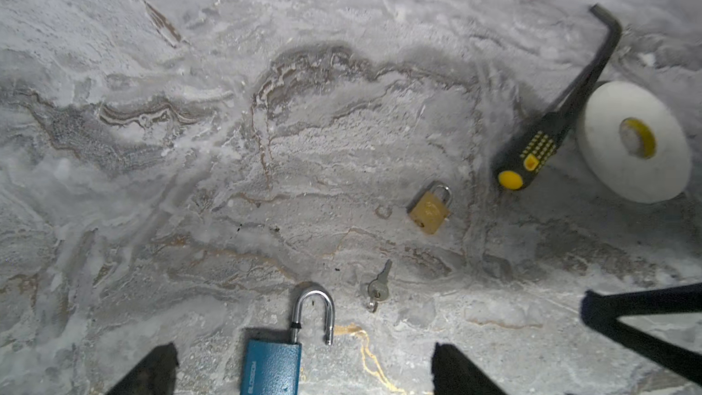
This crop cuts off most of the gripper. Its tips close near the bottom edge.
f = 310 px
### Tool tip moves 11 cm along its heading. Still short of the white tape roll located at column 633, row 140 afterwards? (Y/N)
Y.

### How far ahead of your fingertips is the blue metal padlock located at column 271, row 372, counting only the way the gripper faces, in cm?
About 7.0 cm, forward only.

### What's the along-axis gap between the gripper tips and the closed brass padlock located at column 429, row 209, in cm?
I'd say 15.6 cm.

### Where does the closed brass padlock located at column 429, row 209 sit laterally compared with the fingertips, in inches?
For the closed brass padlock located at column 429, row 209: 4.1 in right.

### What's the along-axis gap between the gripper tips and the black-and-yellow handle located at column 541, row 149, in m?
It's 0.187 m.

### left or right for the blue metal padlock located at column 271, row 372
I'm going with left.

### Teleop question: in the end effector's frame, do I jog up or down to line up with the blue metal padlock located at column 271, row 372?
To aim directly at the blue metal padlock located at column 271, row 372, the end effector must shift, in its own frame, down.

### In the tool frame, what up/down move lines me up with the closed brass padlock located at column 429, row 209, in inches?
The up/down move of the end effector in its own frame that lines it up with the closed brass padlock located at column 429, row 209 is 1.4 in down.

